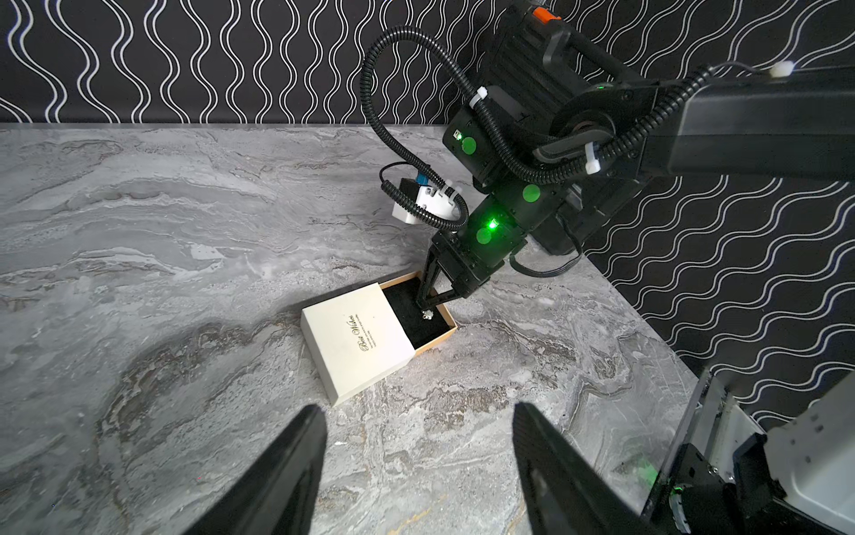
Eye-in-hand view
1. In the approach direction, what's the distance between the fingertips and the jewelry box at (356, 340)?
17.7 cm
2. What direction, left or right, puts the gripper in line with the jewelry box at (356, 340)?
left
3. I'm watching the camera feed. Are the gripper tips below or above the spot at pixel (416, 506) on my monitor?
above
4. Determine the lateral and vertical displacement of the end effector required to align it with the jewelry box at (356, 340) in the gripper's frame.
6.7 cm left and 12.8 cm down
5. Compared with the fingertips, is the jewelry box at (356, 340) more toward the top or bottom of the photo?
top
